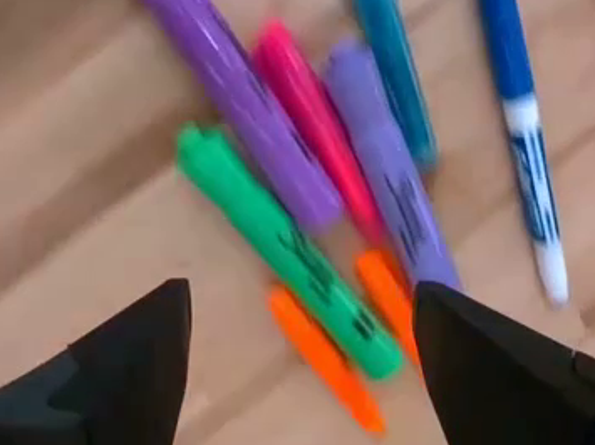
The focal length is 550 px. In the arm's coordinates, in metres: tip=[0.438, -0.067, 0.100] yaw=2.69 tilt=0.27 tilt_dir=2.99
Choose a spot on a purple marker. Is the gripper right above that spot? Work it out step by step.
Purple marker: at (255, 109)
Spot straight below the gripper: (235, 214)
Error right in the image ≈ 0.007 m
Error up in the image ≈ 0.034 m
Image right, in the arm's axes = (cos(yaw), sin(yaw)) = (cos(2.69), sin(2.69)) = (-0.900, 0.436)
Image up, in the arm's axes = (-sin(yaw), cos(yaw)) = (-0.436, -0.900)
Move = error right × image right + error up × image up = 0.007 × (-0.900, 0.436) + 0.034 × (-0.436, -0.900) = (-0.021, -0.028) m
New position = tip + move = (0.438, -0.067) + (-0.021, -0.028) = (0.417, -0.095) m
Length of the move = √((-0.021)² + (-0.028)²) = 0.035 m
Lined up (within 0.02 m)? 0.035 ≥ 0.02, so no
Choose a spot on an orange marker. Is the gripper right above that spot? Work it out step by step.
Orange marker: at (304, 333)
Spot straight below the gripper: (235, 214)
Error right in the image ≈ 0.026 m
Error up in the image ≈ -0.052 m
Image right, in the arm's axes = (cos(yaw), sin(yaw)) = (cos(2.69), sin(2.69)) = (-0.900, 0.436)
Image up, in the arm's axes = (-sin(yaw), cos(yaw)) = (-0.436, -0.900)
Move = error right × image right + error up × image up = 0.026 × (-0.900, 0.436) + (-0.052) × (-0.436, -0.900) = (-0.001, 0.058) m
New position = tip + move = (0.438, -0.067) + (-0.001, 0.058) = (0.437, -0.009) m
Length of the move = √((-0.001)² + 0.058²) = 0.058 m
Lined up (within 0.02 m)? 0.058 ≥ 0.02, so no
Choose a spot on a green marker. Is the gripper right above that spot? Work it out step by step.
Green marker: at (208, 159)
Spot straight below the gripper: (235, 214)
Error right in the image ≈ -0.009 m
Error up in the image ≈ 0.018 m
Image right, in the arm's axes = (cos(yaw), sin(yaw)) = (cos(2.69), sin(2.69)) = (-0.900, 0.436)
Image up, in the arm's axes = (-sin(yaw), cos(yaw)) = (-0.436, -0.900)
Move = error right × image right + error up × image up = -0.009 × (-0.900, 0.436) + 0.018 × (-0.436, -0.900) = (0.000, -0.020) m
New position = tip + move = (0.438, -0.067) + (0.000, -0.020) = (0.438, -0.087) m
Length of the move = √(0.000² + (-0.020)²) = 0.02000 m
Lined up (within 0.02 m)? 0.02000 ≥ 0.02, so no
